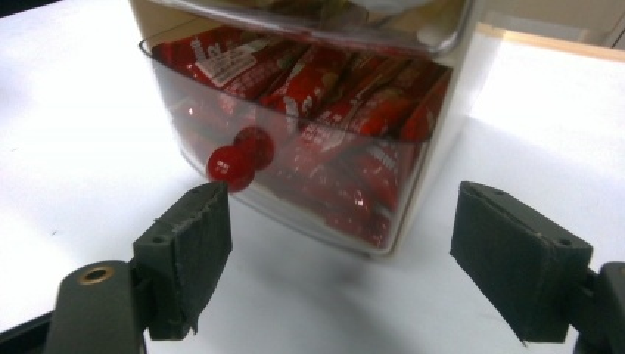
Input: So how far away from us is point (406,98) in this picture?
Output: 5 inches
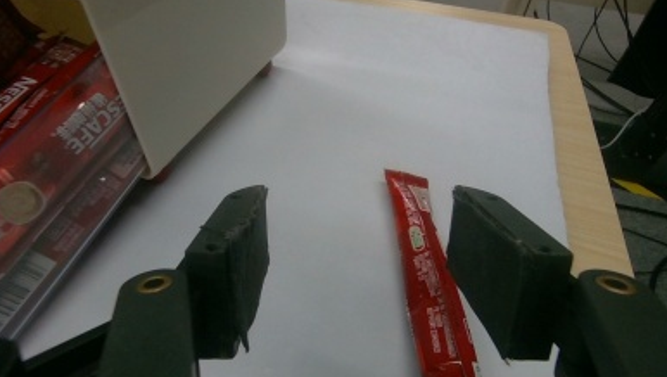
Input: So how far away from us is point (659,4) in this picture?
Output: 47 inches
